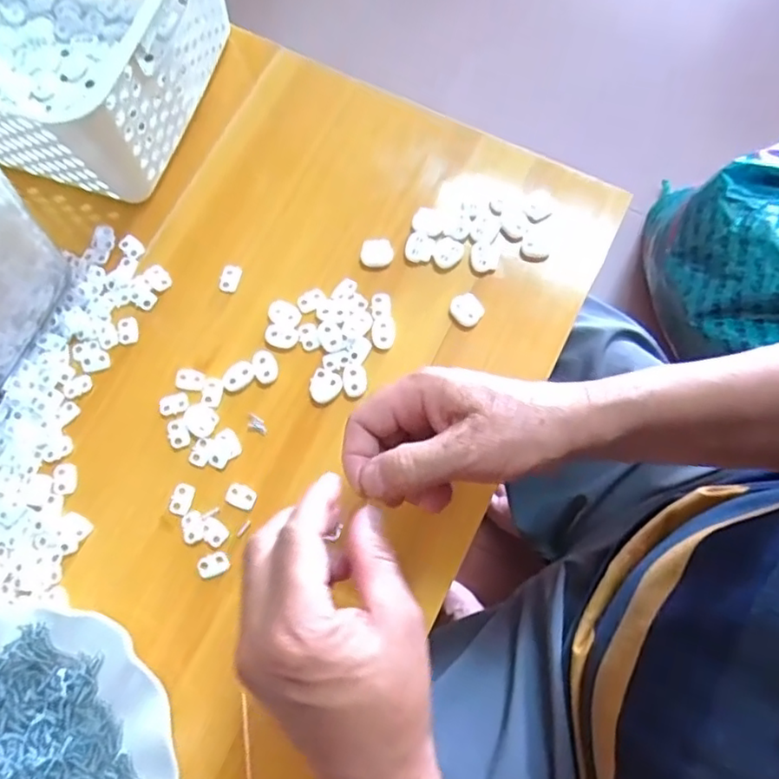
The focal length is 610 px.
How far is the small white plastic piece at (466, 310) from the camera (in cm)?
42.3
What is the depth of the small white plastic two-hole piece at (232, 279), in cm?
43.7
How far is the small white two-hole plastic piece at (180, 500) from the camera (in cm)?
39.7
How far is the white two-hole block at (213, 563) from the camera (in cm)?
38.5
